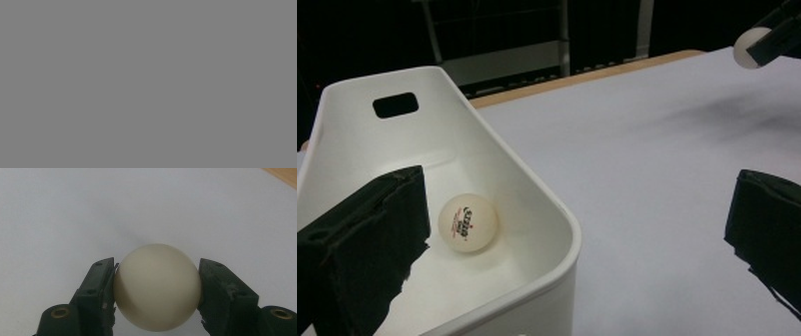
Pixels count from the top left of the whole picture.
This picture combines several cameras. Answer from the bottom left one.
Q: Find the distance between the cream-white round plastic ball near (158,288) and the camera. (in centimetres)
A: 8.7 cm
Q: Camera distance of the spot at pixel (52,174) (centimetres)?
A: 24.2 cm
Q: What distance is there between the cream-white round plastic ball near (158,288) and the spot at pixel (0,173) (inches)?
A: 9.6 in
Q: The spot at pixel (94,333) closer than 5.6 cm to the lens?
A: no
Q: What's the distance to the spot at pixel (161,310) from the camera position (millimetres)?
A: 87 mm
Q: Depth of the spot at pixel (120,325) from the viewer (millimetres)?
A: 178 mm
